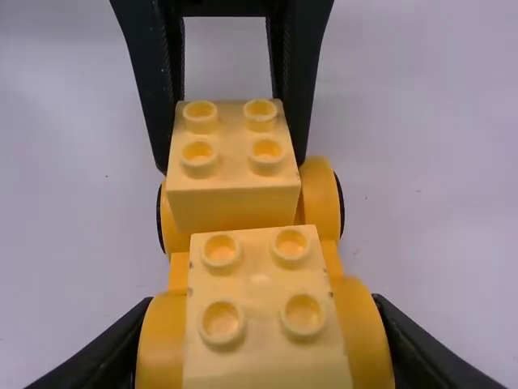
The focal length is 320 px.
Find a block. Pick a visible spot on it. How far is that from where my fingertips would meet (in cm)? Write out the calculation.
Where the fingertips would meet: pixel (262, 314), depth ≈ 9.5 cm
Block: pixel (232, 178), depth ≈ 8.0 cm
Forward = object depth − fingertip depth = 8.0 − 9.5 = -1.5 cm
Right of the fingertips ≈ -0.8 cm
Down from the fingertips ≈ -4.0 cm
Straight-line distance = √(forward² + right² + down²) = √((-1.5)² + (-0.8)² + (-4.0)²) = 4.3 cm
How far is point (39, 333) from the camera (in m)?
0.10
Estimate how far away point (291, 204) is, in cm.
8.4
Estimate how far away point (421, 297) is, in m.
0.11
